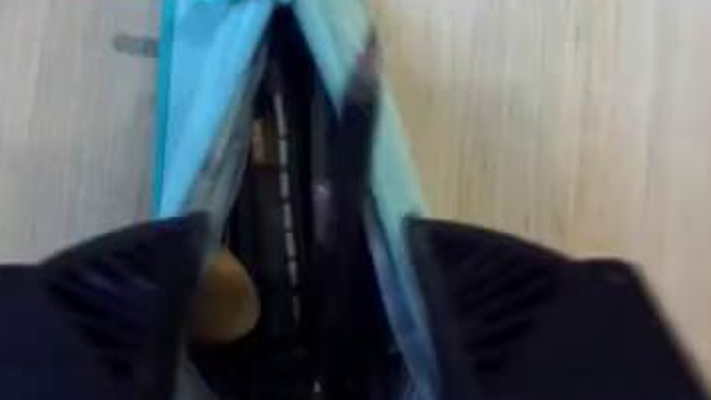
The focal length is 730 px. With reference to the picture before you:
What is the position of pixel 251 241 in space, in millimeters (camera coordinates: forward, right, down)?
(271, -39, 16)

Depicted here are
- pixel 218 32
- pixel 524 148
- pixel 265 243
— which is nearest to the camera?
pixel 218 32

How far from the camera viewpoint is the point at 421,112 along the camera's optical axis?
1.059ft

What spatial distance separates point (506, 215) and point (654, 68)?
0.338 ft

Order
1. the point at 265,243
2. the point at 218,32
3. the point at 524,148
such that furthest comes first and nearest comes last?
1. the point at 524,148
2. the point at 265,243
3. the point at 218,32

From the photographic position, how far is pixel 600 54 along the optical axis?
0.35 meters

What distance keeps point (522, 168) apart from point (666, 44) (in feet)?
0.31

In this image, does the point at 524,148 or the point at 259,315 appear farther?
the point at 524,148

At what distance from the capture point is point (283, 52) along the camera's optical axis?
0.780 feet

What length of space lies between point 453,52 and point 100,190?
0.538ft

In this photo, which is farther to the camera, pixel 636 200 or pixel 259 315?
pixel 636 200

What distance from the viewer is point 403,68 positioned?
322 mm

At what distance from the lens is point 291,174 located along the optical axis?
26.6 cm

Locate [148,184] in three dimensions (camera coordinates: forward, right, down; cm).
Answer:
(29.3, -8.5, -0.6)

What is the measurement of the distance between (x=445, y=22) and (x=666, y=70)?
0.11 metres

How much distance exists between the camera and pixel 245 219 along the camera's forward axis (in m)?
0.27

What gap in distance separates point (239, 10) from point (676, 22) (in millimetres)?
232

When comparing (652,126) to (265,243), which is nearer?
(265,243)

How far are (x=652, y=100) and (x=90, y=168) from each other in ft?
0.84

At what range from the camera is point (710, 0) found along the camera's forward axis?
36.2cm

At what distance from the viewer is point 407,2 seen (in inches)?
12.72

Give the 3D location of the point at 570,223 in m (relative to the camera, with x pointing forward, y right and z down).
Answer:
(0.339, 0.096, 0.011)

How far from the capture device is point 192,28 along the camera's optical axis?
249 mm
